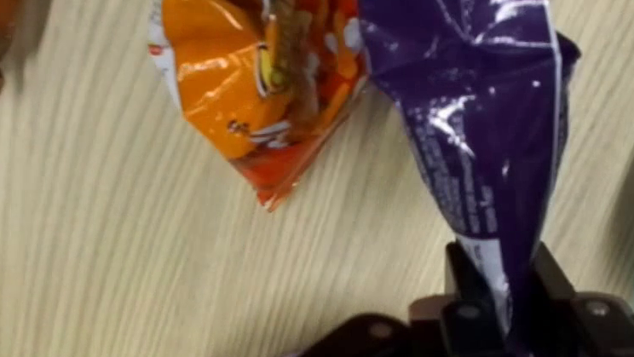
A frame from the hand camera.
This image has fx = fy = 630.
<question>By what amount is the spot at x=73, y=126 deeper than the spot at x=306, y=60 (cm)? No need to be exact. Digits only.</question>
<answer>6</answer>
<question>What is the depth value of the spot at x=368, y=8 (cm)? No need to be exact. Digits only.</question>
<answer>13</answer>
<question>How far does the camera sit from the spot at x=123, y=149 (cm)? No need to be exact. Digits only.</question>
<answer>27</answer>
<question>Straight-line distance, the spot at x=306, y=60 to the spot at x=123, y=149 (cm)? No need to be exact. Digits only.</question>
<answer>10</answer>
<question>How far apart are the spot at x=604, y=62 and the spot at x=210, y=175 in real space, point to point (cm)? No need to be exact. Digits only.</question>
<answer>17</answer>
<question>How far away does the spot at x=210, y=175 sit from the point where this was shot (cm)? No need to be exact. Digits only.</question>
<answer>28</answer>
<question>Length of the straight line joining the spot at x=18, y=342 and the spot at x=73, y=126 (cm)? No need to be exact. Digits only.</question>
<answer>11</answer>
